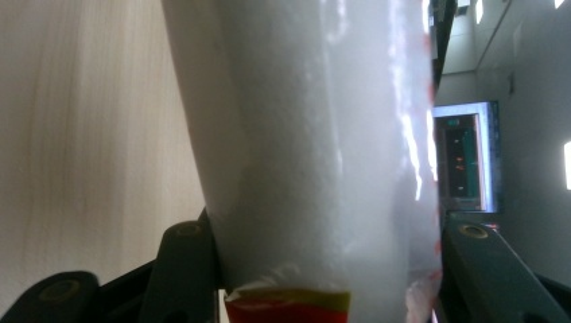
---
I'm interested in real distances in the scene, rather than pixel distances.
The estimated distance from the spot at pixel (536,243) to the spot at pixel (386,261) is 3.7 m.
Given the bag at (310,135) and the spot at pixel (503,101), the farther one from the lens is the spot at pixel (503,101).
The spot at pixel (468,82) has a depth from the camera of 3.1 m.
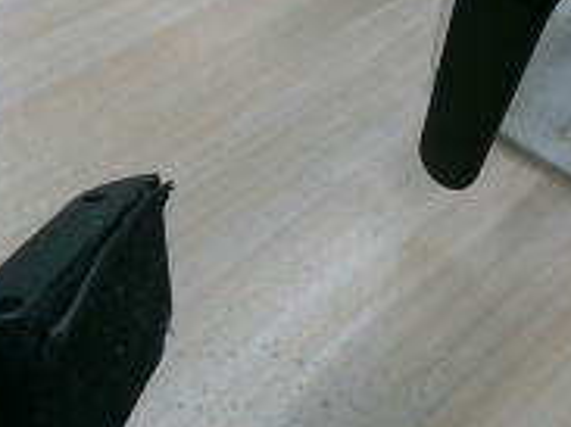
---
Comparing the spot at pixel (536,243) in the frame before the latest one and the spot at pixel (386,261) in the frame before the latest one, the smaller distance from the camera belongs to the spot at pixel (386,261) in the frame before the latest one.
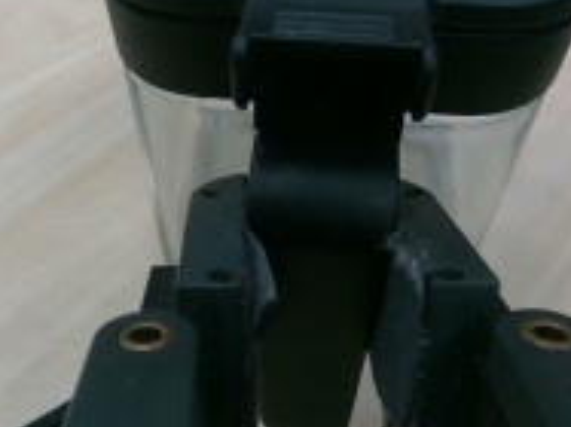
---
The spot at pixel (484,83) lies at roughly 0.1 m from the camera.
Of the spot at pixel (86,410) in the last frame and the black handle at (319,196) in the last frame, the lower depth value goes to the spot at pixel (86,410) in the last frame.
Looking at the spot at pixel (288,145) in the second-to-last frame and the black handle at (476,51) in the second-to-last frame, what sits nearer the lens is the black handle at (476,51) in the second-to-last frame.
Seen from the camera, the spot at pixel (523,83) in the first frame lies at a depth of 2.8 m.
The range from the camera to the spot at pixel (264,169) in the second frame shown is 0.2 m.
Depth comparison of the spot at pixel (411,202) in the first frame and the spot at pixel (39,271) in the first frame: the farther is the spot at pixel (39,271) in the first frame.
